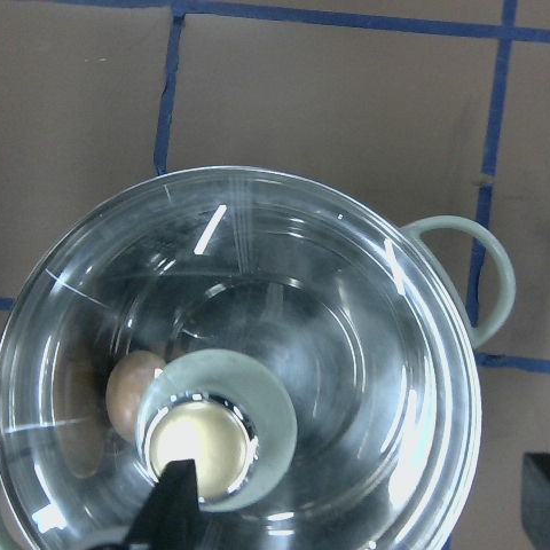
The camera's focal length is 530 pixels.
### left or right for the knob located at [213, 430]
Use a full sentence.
To bring the tool in line with the knob located at [213, 430], nudge it left.

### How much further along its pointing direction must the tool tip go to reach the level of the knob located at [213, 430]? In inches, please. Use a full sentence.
Measured along the approach axis, the fingertips are short of the knob located at [213, 430] by 1.5 in.

